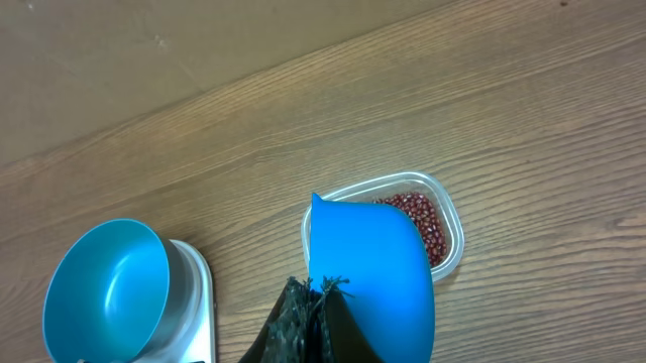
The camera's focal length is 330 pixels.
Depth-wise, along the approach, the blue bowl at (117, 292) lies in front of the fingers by 25.4 cm.
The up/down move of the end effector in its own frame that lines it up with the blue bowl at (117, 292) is 24.3 cm down.
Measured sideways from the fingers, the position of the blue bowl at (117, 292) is 26.9 cm to the left.
